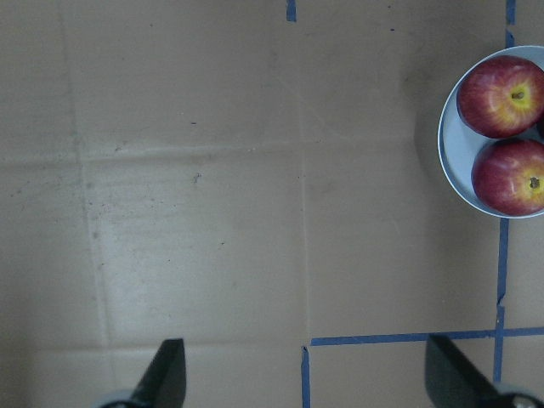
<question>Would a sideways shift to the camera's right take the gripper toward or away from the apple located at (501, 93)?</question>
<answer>toward</answer>
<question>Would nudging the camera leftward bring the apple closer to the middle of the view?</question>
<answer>no</answer>
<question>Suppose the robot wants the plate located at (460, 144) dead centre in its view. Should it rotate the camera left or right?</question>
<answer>right</answer>
